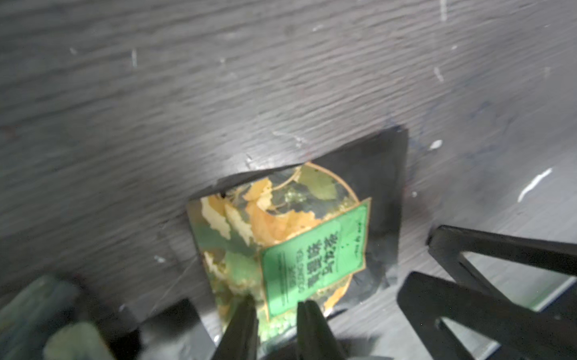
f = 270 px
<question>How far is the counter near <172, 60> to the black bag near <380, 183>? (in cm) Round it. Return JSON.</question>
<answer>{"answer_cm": 9}</answer>
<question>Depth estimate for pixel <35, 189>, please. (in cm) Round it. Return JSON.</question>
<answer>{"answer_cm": 6}</answer>
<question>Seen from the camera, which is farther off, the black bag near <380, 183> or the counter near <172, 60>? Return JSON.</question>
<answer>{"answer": "black bag"}</answer>
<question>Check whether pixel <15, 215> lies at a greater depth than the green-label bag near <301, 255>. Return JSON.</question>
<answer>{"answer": false}</answer>
